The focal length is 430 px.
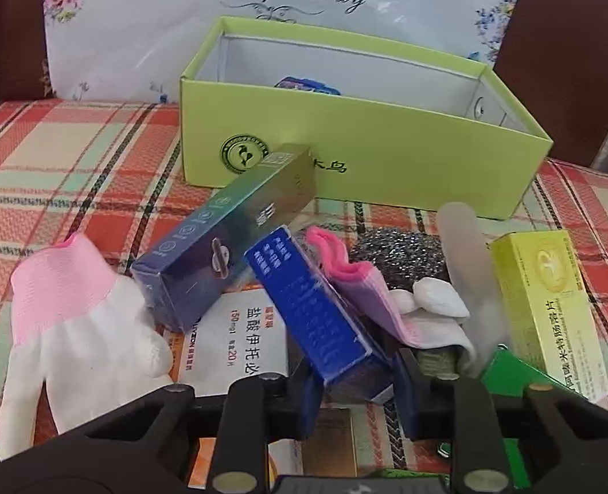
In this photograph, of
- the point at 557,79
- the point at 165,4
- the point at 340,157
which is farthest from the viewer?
the point at 557,79

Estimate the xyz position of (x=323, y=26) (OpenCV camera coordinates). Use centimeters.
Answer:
(1.3, -21.6, 37.7)

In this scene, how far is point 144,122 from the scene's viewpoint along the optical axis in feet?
1.24

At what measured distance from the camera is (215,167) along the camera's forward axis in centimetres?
30.5

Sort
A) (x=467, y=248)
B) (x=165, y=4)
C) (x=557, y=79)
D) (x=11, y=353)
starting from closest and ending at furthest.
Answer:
(x=11, y=353)
(x=467, y=248)
(x=165, y=4)
(x=557, y=79)

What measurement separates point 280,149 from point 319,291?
159mm

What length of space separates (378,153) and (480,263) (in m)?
0.11

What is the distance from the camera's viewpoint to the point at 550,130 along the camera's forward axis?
0.46m

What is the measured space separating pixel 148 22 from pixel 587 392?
482mm

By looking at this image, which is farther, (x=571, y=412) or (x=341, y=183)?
(x=341, y=183)

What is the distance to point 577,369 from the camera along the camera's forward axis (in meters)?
0.21

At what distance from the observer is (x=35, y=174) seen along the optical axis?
0.997 ft

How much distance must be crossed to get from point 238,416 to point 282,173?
195mm

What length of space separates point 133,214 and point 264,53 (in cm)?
21.2

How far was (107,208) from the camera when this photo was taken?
0.29 meters

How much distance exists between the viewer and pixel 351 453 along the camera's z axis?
17.3 centimetres

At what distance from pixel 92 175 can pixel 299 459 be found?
0.878 feet

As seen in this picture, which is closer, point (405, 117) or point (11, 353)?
point (11, 353)

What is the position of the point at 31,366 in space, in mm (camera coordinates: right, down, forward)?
(-150, 62, 190)

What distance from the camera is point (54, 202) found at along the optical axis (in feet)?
0.93

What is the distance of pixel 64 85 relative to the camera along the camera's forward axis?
400 millimetres

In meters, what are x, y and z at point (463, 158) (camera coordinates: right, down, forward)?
(0.119, -0.068, 0.300)

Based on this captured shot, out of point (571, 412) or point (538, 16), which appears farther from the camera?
point (538, 16)
